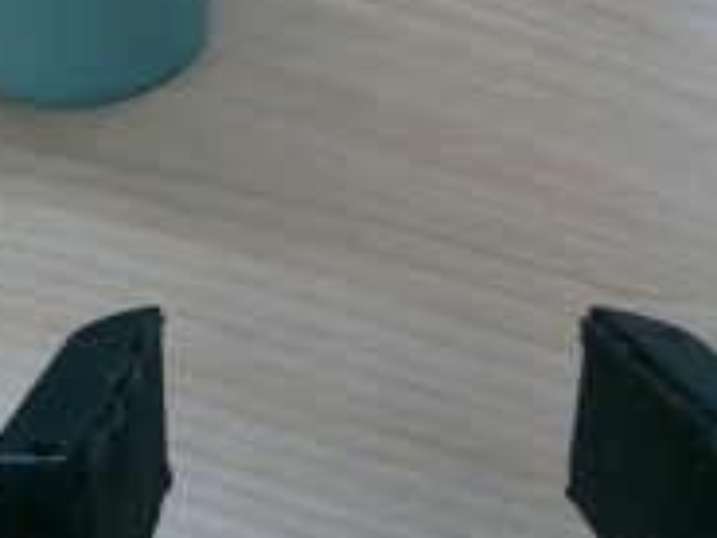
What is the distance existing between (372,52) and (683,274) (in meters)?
0.096

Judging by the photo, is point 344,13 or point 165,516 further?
point 344,13

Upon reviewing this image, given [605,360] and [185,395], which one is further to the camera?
[185,395]

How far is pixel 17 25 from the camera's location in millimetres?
182

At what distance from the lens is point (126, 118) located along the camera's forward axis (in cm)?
20.3

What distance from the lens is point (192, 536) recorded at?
0.144m

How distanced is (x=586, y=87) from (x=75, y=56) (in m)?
0.127

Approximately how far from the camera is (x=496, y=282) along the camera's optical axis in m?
0.183

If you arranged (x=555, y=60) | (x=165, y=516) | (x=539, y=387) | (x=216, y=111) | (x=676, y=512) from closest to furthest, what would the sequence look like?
(x=676, y=512) → (x=165, y=516) → (x=539, y=387) → (x=216, y=111) → (x=555, y=60)

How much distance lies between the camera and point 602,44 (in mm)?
235

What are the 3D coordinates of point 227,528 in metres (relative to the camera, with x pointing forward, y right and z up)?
(0.145, -0.023, -0.045)

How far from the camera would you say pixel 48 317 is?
0.549ft

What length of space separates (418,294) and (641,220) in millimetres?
57

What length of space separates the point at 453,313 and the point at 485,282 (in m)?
0.011

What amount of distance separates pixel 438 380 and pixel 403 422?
12mm

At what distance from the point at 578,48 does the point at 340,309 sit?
108 mm

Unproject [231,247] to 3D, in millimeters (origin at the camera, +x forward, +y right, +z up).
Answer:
(182, -28, 5)

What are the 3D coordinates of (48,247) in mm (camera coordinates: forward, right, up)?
(178, -66, 5)

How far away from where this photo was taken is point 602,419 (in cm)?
9.5

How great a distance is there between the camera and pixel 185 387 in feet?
0.528

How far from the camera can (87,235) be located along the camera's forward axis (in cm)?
18.1

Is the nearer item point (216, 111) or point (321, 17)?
point (216, 111)

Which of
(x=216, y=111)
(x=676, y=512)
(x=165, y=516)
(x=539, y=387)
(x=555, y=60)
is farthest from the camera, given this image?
(x=555, y=60)
